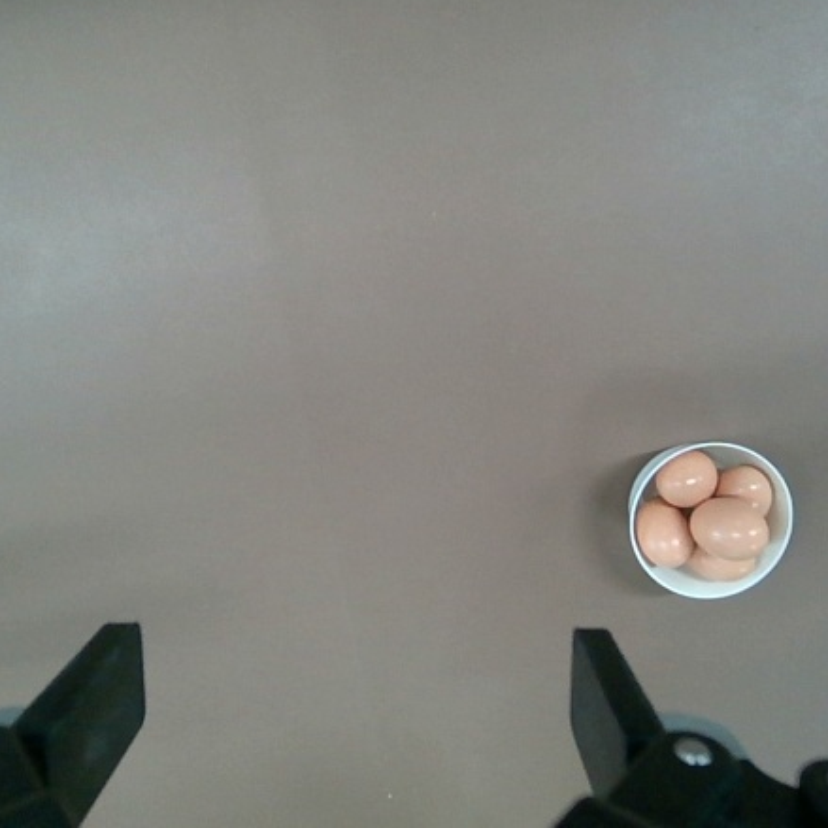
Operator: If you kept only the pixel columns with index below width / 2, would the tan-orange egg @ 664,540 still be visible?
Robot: no
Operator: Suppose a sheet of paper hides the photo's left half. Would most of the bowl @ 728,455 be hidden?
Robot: no
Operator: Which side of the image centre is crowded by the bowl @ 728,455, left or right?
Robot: right
